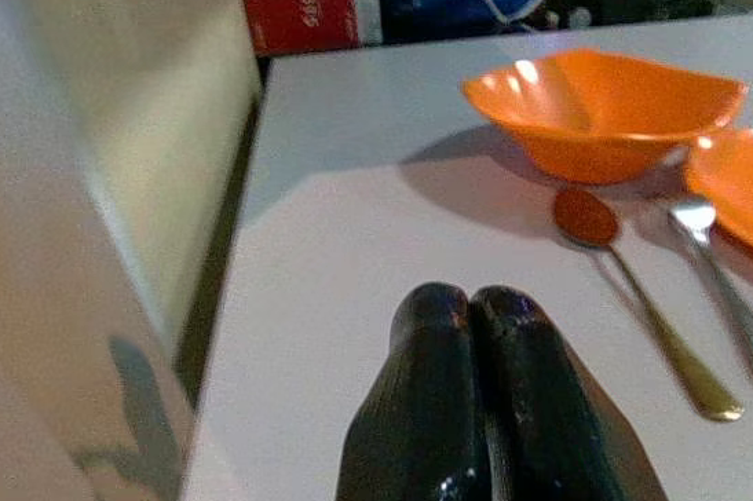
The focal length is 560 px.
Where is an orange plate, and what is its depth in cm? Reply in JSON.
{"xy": [596, 117], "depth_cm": 45.9}
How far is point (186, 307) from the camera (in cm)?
40.2
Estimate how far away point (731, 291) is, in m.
0.294
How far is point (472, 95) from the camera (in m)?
0.431
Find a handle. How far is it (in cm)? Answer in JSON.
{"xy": [709, 395], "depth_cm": 23.9}
